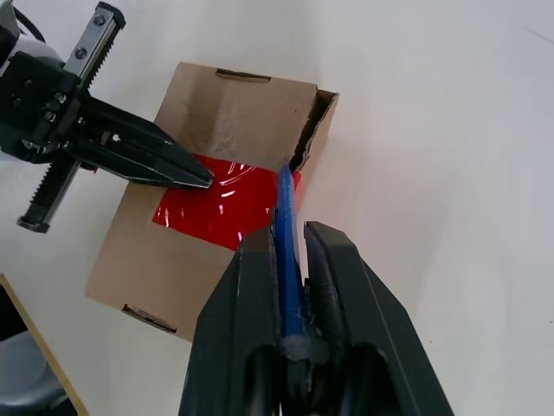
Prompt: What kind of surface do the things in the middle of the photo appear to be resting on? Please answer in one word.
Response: Table

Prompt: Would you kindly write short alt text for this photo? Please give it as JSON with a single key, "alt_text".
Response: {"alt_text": "A black gripper holds a slim blue object over a cardboard box with a red patch, with another gripper beside it."}

Prompt: What's the distance between the blue cutter @ x=287, y=222 and pixel x=183, y=143, in inches? Answer in a sentence.
Response: The distance is about 3.9 inches.

Prompt: How much distance separates the camera from pixel x=62, y=123, in inches? Tell me briefly.
Response: Somewhere near 6.0 inches.

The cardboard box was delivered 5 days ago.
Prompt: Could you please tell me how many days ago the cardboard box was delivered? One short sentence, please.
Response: The cardboard box was delivered 5 days ago.

Prompt: Determine the distance from pixel x=62, y=123 to pixel x=43, y=185. (Unit: inches) Tell me briefly.
Response: About 1.4 inches apart.

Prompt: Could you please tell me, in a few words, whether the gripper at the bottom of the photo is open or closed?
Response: Closed around an object

